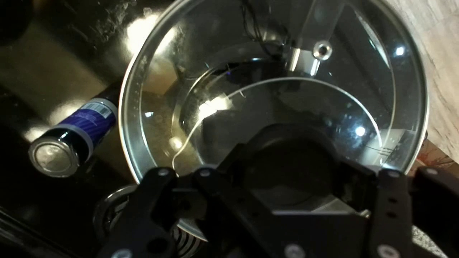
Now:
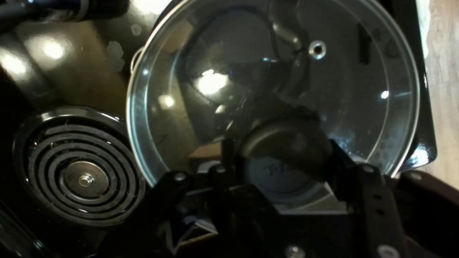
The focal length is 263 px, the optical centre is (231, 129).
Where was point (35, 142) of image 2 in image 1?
[108, 217]
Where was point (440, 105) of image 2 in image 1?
[443, 44]
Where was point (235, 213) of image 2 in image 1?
on the gripper
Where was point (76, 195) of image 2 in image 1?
hidden
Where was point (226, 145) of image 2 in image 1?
moved
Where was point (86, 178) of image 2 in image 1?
hidden
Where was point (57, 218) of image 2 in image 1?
out of view
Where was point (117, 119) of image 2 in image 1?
hidden
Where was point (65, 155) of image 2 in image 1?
hidden
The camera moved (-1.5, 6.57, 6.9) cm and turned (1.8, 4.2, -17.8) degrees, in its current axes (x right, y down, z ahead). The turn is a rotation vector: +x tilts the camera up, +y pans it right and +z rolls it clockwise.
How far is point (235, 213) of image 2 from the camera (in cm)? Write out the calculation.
Same point in image 1: it moves with the camera, so can't triangulate
Estimated depth ≈ 8.7 cm
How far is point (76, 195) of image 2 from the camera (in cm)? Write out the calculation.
Same point in image 1: hidden, so can't triangulate
Estimated depth ≈ 33.9 cm
